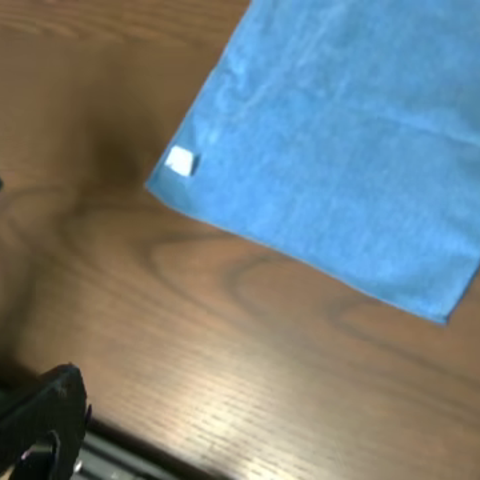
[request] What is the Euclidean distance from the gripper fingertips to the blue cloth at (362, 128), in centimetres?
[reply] 32.3cm.
